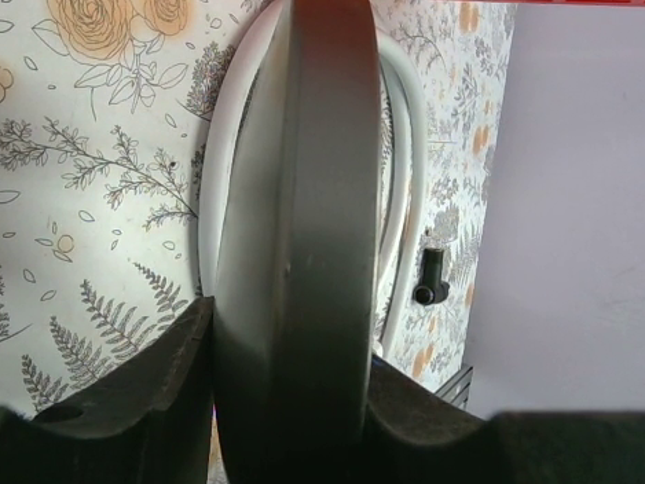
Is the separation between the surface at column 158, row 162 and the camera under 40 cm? Yes
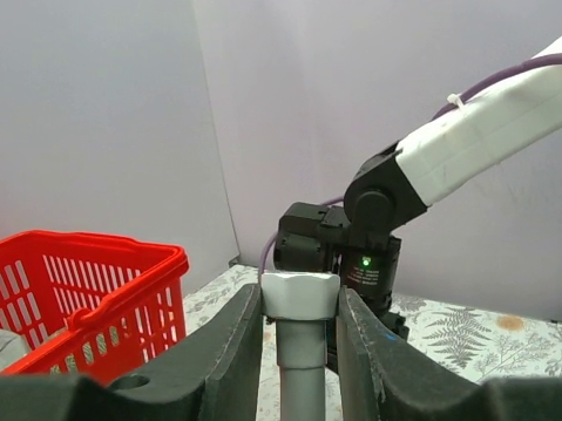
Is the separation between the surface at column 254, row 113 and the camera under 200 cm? Yes
